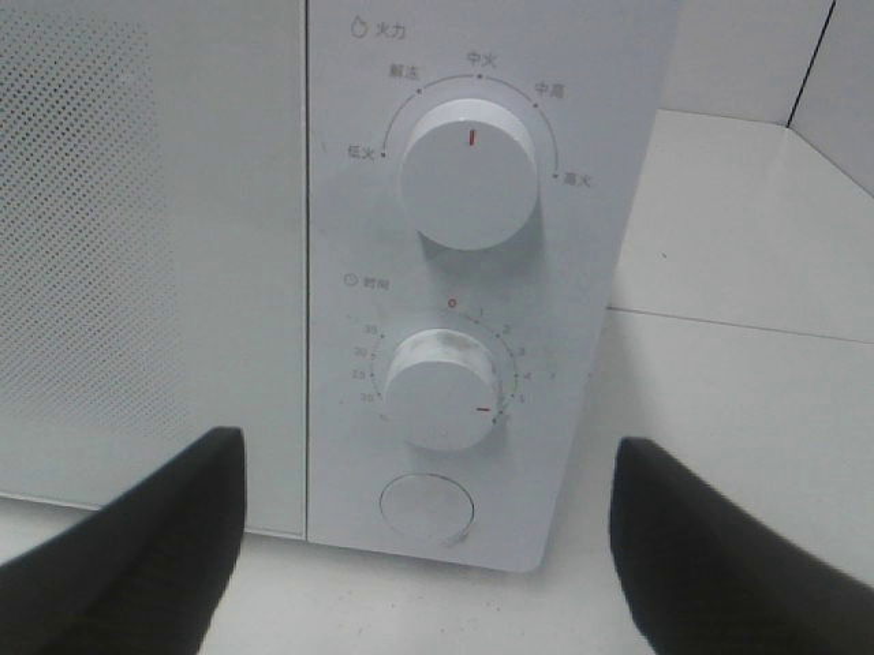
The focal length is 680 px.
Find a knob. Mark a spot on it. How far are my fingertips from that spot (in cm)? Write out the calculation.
Where the fingertips would meet: pixel (438, 480), depth ≈ 12.0 cm
Knob: pixel (469, 184), depth ≈ 17.9 cm
Ahead = object depth - fingertip depth = 17.9 - 12.0 = 5.9 cm
Right of the fingertips ≈ 0.8 cm
Down from the fingertips ≈ -6.2 cm
Straight-line distance = √(ahead² + right² + down²) = √(5.9² + 0.8² + (-6.2)²) = 8.6 cm
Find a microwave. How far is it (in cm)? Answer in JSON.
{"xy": [322, 225], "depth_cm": 20.5}
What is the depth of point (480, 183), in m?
0.179
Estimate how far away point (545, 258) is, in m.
0.204
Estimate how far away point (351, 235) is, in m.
0.206
